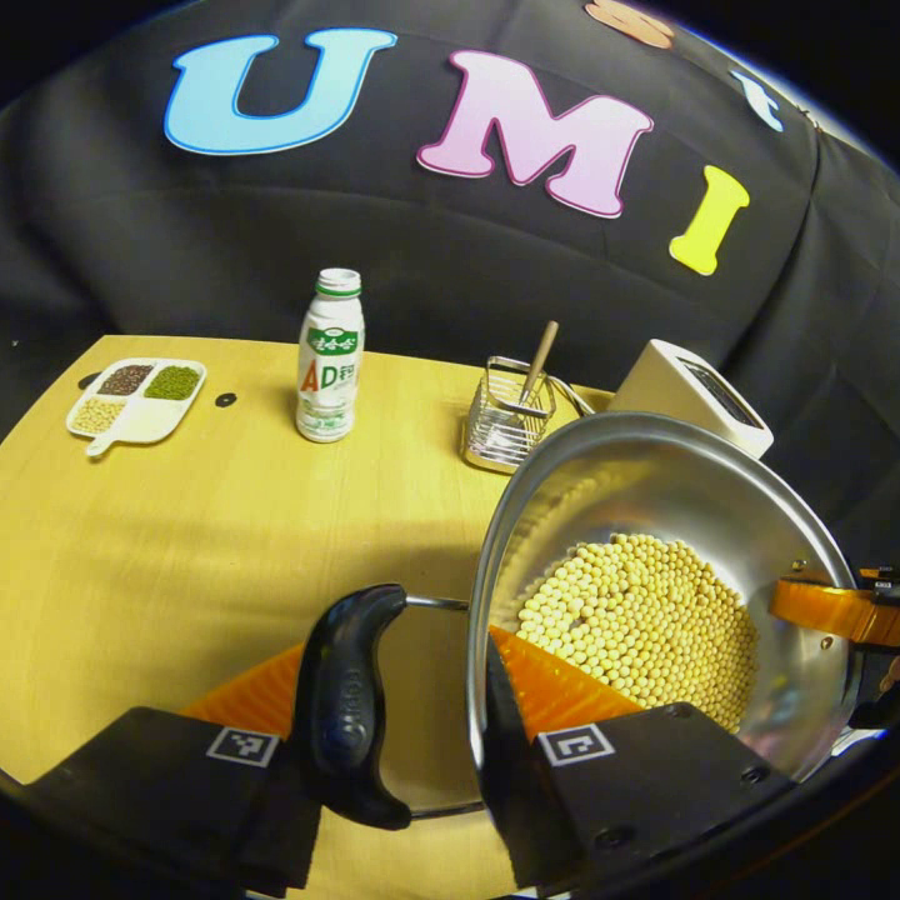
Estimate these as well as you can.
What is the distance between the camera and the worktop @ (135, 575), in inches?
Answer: 10.7
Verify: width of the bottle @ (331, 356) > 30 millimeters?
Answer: Yes
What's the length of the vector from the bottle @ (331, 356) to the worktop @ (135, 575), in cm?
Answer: 28.8
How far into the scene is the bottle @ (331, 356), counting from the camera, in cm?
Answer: 35.8
